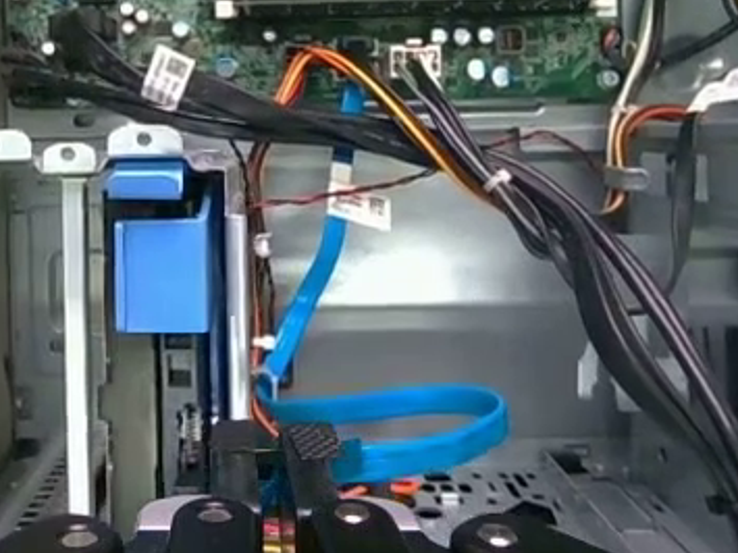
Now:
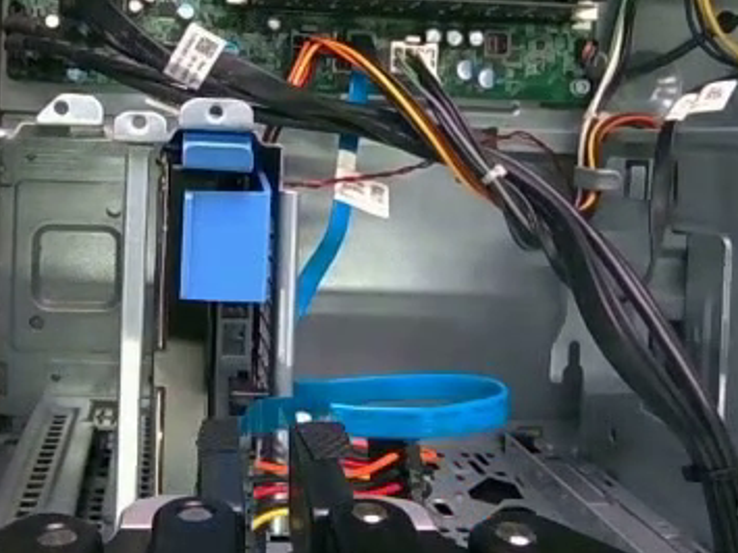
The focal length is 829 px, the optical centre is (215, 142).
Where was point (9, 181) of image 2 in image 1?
[22, 208]
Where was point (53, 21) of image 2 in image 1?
[49, 49]
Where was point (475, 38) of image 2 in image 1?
[484, 35]
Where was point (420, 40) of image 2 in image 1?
[423, 42]
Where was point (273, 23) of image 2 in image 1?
[269, 35]
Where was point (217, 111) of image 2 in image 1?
[145, 138]
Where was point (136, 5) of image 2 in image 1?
[129, 26]
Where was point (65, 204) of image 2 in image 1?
hidden
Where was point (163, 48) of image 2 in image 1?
[136, 71]
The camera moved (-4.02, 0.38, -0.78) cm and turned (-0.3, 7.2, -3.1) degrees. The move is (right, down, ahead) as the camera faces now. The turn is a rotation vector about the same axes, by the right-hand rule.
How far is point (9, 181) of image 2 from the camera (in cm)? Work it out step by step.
Match in image 1: (22, 208)
Lens distortion: small
Without the rotation = (22, 208) rotated by (0.3, -7.2, 3.1) degrees = (-95, 192)
Shift in x = -95 - 9 = -104 px
Pixels from centre = -95 - 215 = -310 px
Depth = (focal length * move right - pixels from centre * move ahead) / shift = (829 * (-4.02) - (-310) * (-0.78)) / (-104) = (-3332.58 - 241.8) / (-104) = -3574.38 / (-104) = 34.4 cm
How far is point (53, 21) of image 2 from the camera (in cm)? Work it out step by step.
Match in image 1: (49, 49)
Lens distortion: small
Without the rotation = (49, 49) rotated by (0.3, -7.2, 3.1) degrees = (-57, 29)
Shift in x = -57 - 53 = -110 px
Pixels from centre = -57 - 215 = -272 px
Depth = (focal length * move right - pixels from centre * move ahead) / shift = (829 * (-4.02) - (-272) * (-0.78)) / (-110) = (-3332.58 - 212.16) / (-110) = -3544.74 / (-110) = 32.2 cm
